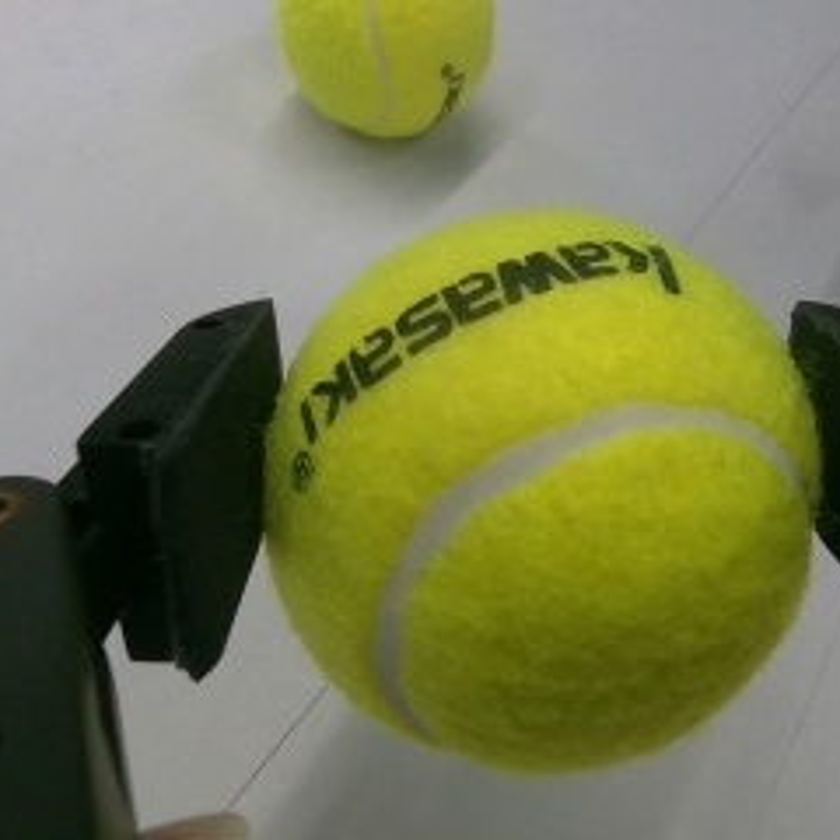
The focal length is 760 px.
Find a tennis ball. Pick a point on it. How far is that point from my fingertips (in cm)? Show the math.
Where the fingertips would meet: at (515, 386), depth: about 10.8 cm
Tennis ball: at (540, 435), depth: about 5.9 cm
Forward = object depth - fingertip depth = 5.9 - 10.8 = -4.9 cm
Right of the fingertips: about 0.0 cm
Down from the fingertips: about 0.6 cm
Distance = sqrt(forward^2 + right^2 + down^2) = sqrt((-4.9)^2 + 0.0^2 + 0.6^2) = 4.9 cm
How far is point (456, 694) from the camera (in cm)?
6.6
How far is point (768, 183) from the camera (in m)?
0.278
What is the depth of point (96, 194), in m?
0.221
